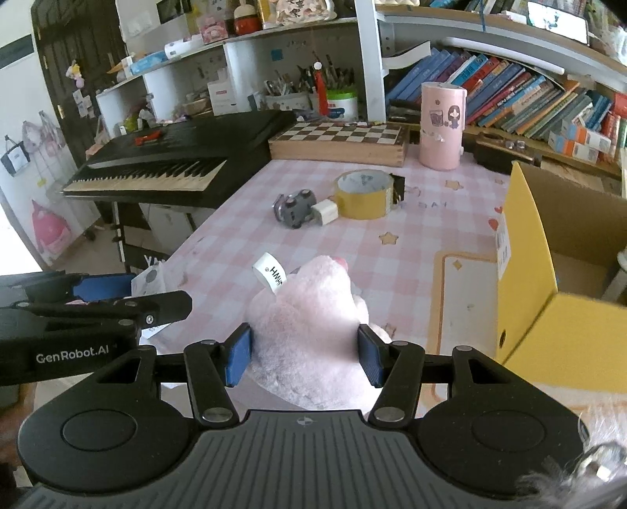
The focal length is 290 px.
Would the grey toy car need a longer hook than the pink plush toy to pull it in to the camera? yes
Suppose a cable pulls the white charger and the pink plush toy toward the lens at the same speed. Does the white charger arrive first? no
